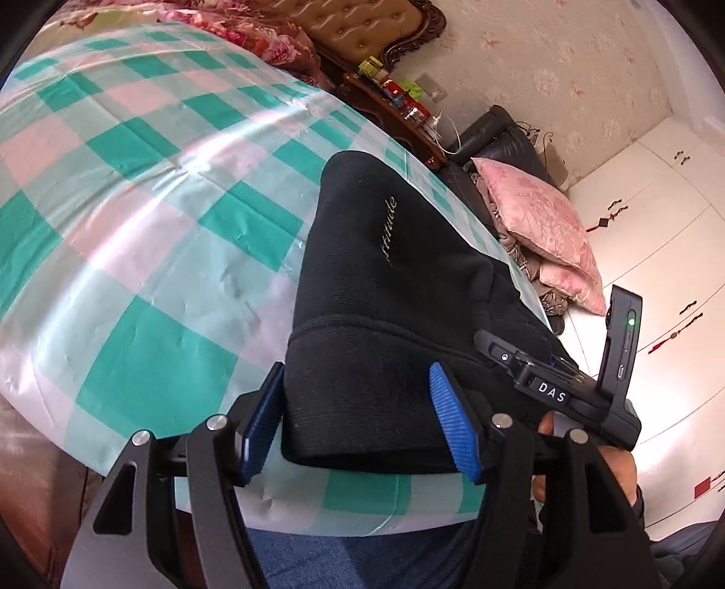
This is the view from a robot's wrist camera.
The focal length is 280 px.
Operator: i need the depth for pixel <217, 148>
Give it in meters. A rough figure will do.
Robot: 0.17 m
Operator: Between the waistband @ <363, 363> and pixel <330, 95>, what's closest to the camera?
Robot: the waistband @ <363, 363>
Operator: Please give distance of pixel <407, 219> from the black pants @ <385, 295>. Give it in meters. A rough figure will do.
Robot: 0.08 m
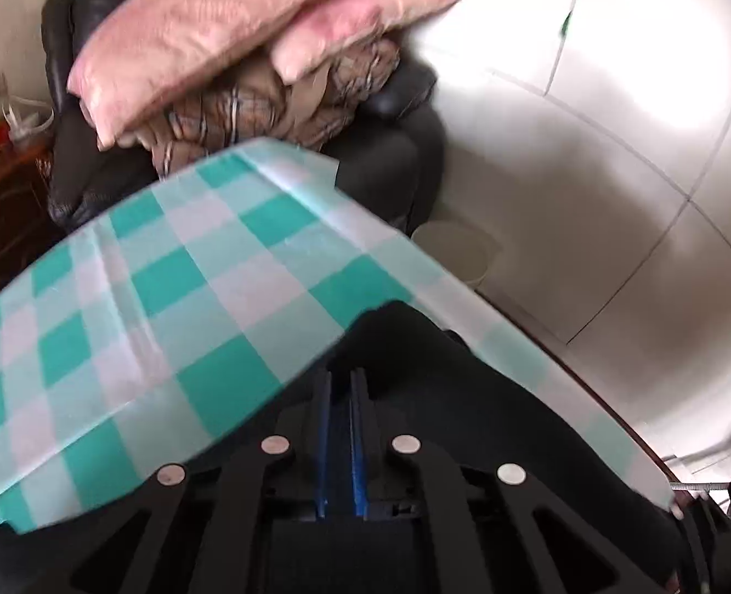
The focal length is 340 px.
Operator: i need the depth for the pants @ <482, 402>
Give it in meters. A rough figure will do.
Robot: 0.16 m
Operator: Between pixel <570, 174> and pixel <162, 303>, what's closest to the camera?
Robot: pixel <162, 303>
Operator: Please give distance of the pants @ <482, 402> from pixel <570, 174>. Give it in meters. A rough figure will do.
Robot: 0.74 m
